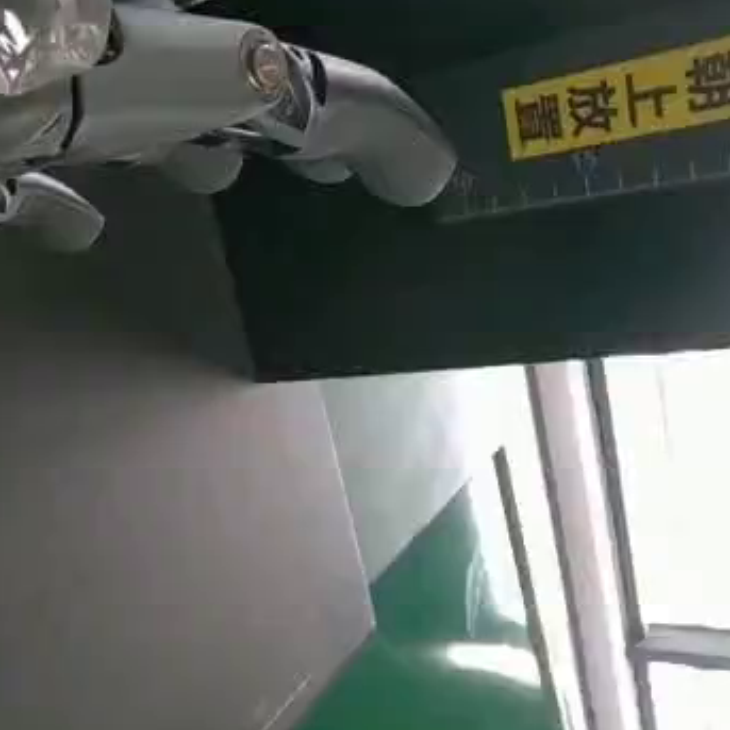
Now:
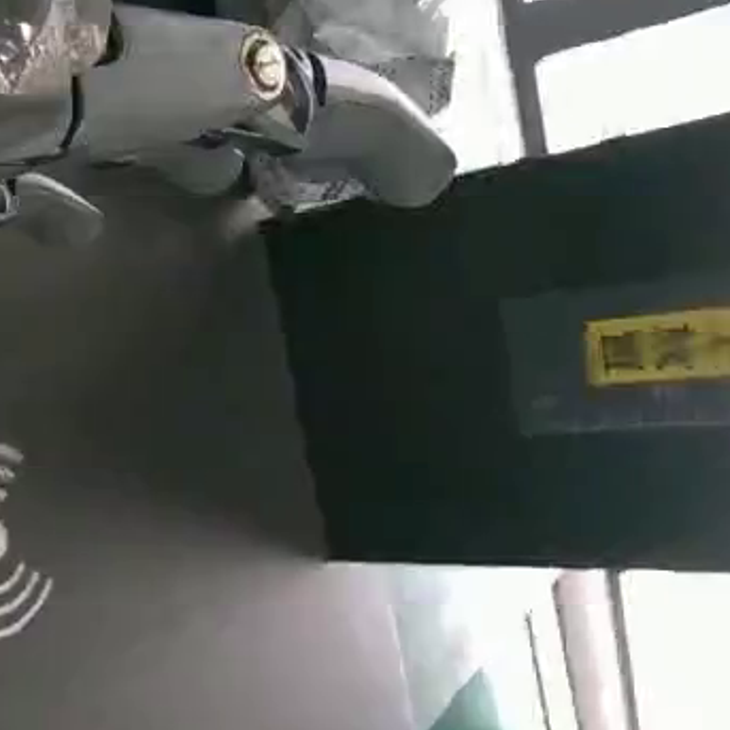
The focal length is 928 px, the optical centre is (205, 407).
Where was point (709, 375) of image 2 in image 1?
[629, 136]
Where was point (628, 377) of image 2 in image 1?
[546, 148]
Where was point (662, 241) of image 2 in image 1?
out of view
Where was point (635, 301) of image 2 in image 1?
[551, 60]
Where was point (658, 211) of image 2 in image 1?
out of view
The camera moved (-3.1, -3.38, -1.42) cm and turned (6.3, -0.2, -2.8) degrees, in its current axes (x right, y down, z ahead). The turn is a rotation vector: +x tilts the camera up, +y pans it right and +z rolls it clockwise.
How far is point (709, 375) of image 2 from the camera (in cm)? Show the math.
In image 1: (629, 136)
Lens distortion: small
Corrected for the turn = (629, 136) rotated by (-6.3, 0.2, 2.8) degrees = (633, 264)
Disparity in y = 264 − 375 = -111 px
Pixels from centre = 264 − 407 = -143 px
Depth = (focal length × move down − pixels from centre × move ahead) / disparity = (928 × (-3.38) − (-143) × (-1.42)) / (-111) = (-3136.64 − 203.06) / (-111) = -3339.7 / (-111) = 30.1 cm
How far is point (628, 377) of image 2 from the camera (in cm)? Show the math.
In image 1: (546, 148)
Lens distortion: small
Corrected for the turn = (546, 148) rotated by (-6.3, 0.2, 2.8) degrees = (551, 271)
Disparity in y = 271 − 377 = -106 px
Pixels from centre = 271 − 407 = -136 px
Depth = (focal length × move down − pixels from centre × move ahead) / disparity = (928 × (-3.38) − (-136) × (-1.42)) / (-106) = (-3136.64 − 193.12) / (-106) = -3329.76 / (-106) = 31.4 cm
